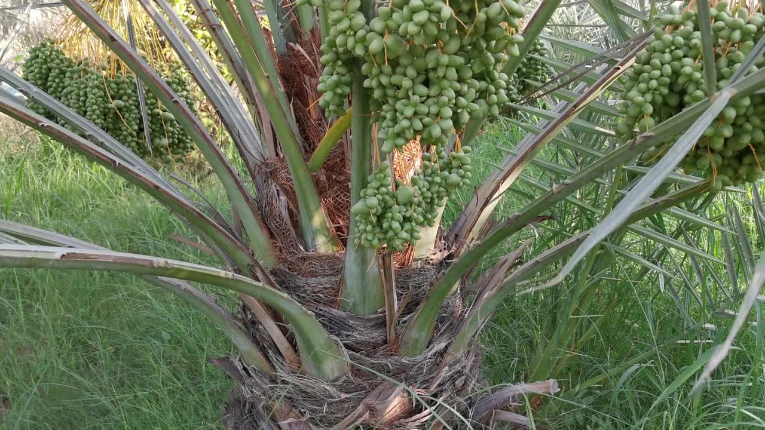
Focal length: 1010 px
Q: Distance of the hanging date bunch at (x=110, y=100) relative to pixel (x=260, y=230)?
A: 1.27 m
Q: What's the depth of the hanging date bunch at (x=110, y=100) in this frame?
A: 2.84 m
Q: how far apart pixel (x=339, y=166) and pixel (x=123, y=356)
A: 0.98 m
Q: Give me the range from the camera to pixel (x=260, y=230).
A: 1.75 m
